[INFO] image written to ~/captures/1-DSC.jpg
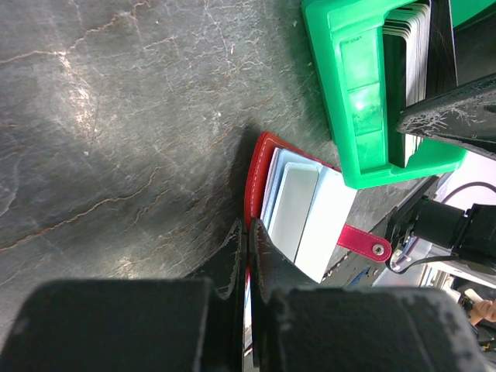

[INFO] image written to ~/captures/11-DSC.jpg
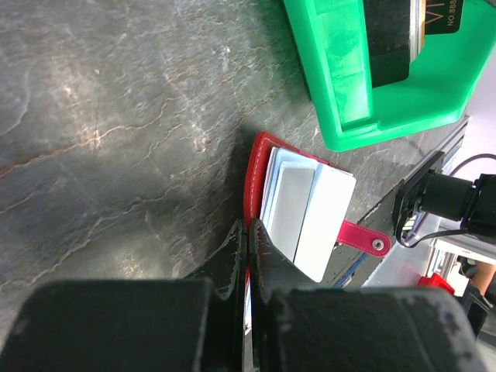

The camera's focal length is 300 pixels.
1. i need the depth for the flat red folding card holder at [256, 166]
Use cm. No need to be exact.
Depth: 15 cm.
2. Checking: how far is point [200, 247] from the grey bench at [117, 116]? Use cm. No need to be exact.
Approximately 8 cm.
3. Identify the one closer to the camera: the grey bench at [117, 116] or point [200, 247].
The grey bench at [117, 116], it seems.
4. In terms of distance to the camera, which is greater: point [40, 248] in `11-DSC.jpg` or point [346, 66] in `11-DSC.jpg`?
Point [346, 66] in `11-DSC.jpg` is the farther one.
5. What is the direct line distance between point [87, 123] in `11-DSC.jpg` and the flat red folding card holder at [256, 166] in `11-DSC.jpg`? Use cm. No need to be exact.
7 cm or so.
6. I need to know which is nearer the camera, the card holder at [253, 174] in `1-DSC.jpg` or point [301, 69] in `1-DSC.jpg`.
The card holder at [253, 174] in `1-DSC.jpg` is closer to the camera.
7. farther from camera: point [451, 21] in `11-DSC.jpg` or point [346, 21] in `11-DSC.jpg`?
My answer is point [451, 21] in `11-DSC.jpg`.
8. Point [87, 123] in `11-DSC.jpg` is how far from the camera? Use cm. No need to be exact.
It's 10 cm away.
